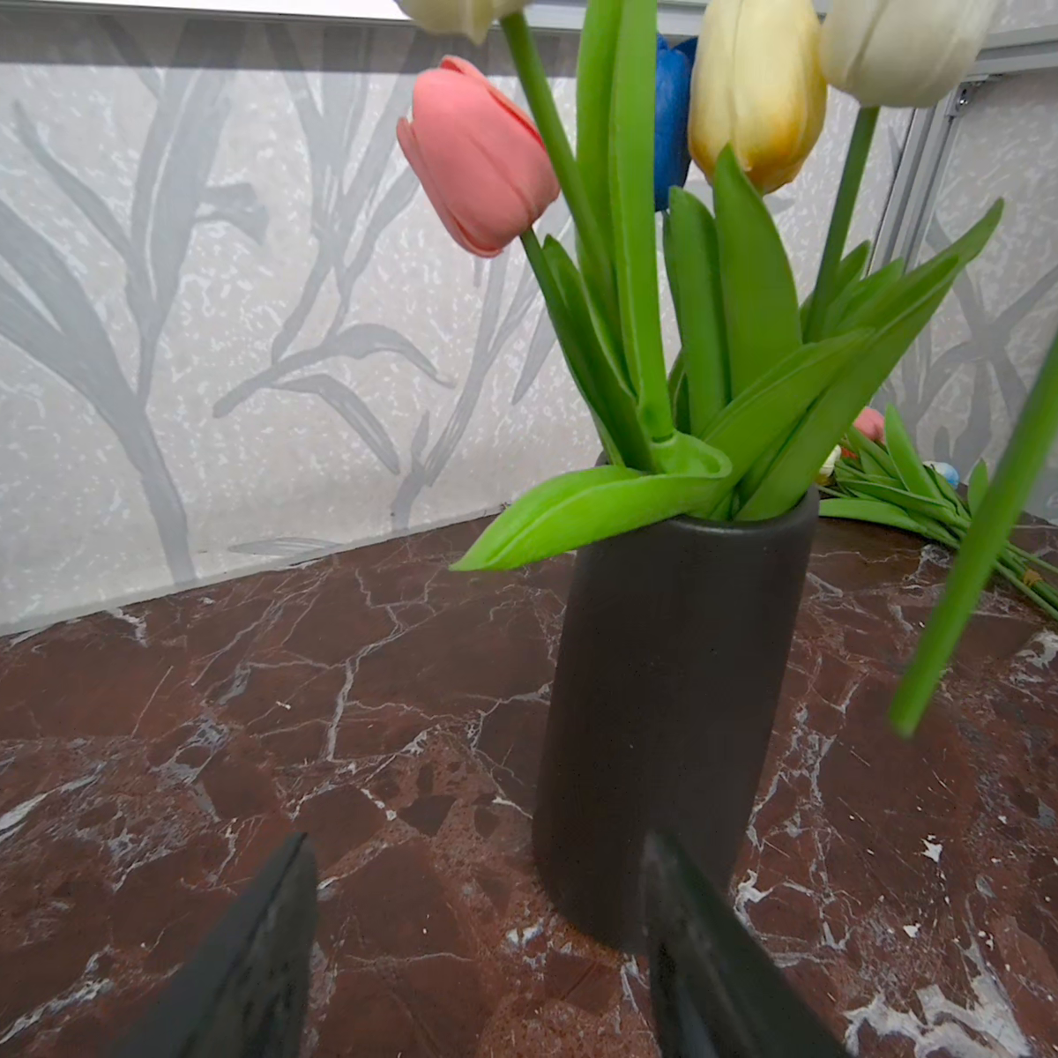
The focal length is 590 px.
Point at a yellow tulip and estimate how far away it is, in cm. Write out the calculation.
Position in the image: (759, 90)
Edge pixels: (691, 89), (825, 99)
Span in the image = √((825 − 691)² + (99 − 89)²) = 134 px
Real span ≈ 3.3 cm
Distance from the camera = focal length × real span / span in the image = 590 × 3.3 / 134 = 14.5 cm
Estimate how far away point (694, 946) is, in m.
0.07
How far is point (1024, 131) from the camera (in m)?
0.58
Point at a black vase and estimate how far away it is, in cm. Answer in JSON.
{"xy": [683, 597], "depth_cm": 18.5}
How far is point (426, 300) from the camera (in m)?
0.53
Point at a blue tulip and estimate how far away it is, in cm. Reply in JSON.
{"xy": [677, 56], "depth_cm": 16.7}
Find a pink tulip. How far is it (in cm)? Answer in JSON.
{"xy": [472, 141], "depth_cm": 15.8}
